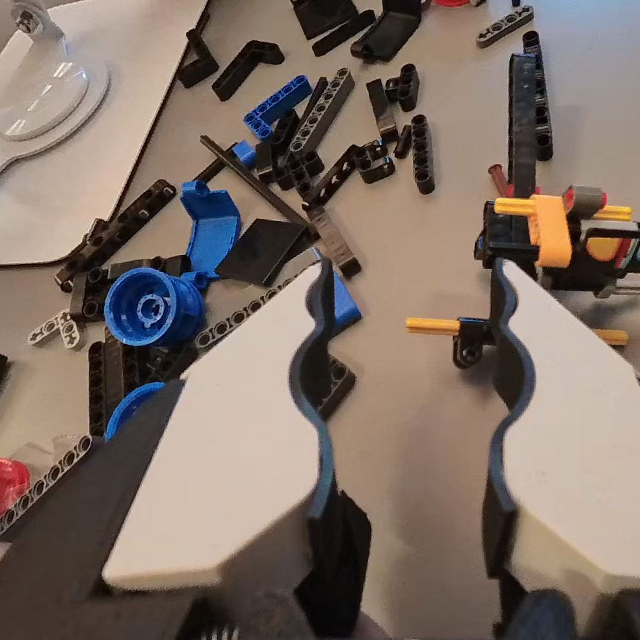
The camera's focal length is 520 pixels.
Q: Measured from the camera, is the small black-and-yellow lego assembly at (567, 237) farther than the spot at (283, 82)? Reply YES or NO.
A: NO
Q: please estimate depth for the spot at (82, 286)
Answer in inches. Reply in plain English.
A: 10.2 in, roughly.
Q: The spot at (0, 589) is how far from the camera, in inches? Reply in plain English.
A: Looks like 2.7 in.
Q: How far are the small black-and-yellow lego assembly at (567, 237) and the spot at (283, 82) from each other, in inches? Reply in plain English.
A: Close to 8.1 in.
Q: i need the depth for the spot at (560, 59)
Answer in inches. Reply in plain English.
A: Depth: 8.7 in.
